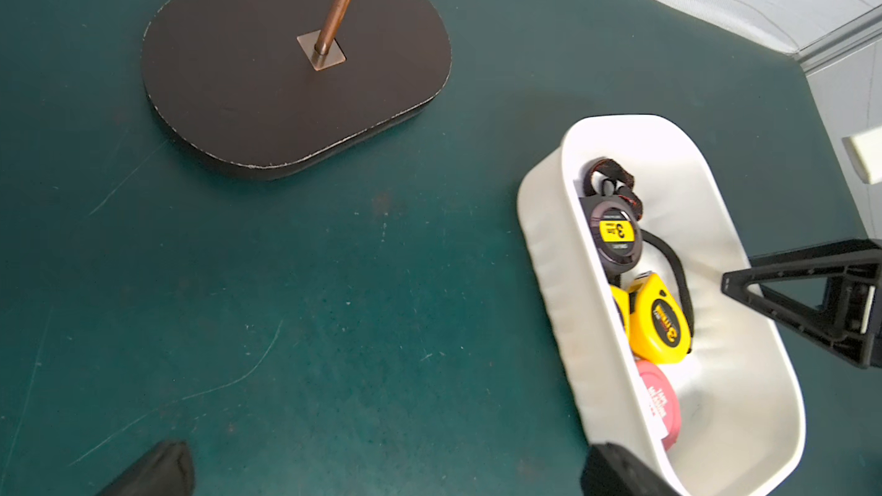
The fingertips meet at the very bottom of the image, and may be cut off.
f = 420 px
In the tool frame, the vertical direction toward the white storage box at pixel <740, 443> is down.
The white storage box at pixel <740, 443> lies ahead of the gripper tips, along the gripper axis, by 0.136 m.
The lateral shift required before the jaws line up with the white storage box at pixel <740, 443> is 0.247 m right.
